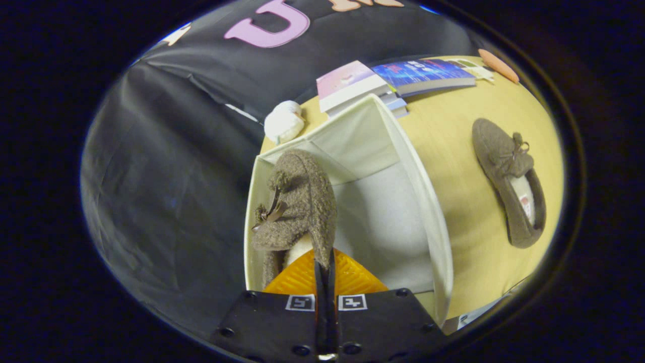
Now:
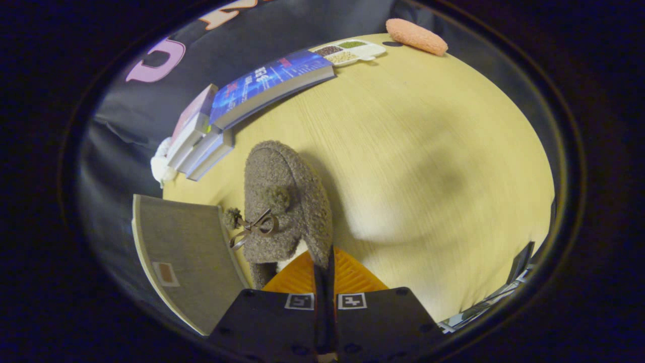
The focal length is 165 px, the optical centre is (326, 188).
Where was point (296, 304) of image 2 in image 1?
on the gripper
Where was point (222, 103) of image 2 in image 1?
[398, 75]
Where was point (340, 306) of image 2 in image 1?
on the gripper
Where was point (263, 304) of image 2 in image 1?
on the gripper
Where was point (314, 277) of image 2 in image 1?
on the gripper
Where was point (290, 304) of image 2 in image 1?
on the gripper
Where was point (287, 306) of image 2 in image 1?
on the gripper
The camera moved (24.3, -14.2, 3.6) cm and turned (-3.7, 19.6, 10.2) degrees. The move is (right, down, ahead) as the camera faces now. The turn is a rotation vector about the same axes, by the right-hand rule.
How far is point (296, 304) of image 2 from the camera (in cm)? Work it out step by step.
Match in image 1: it moves with the camera, so can't triangulate
Depth ≈ 5.8 cm
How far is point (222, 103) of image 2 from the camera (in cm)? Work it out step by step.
Match in image 1: (398, 75)
Lens distortion: too large to triangulate
Depth ≈ 26.4 cm
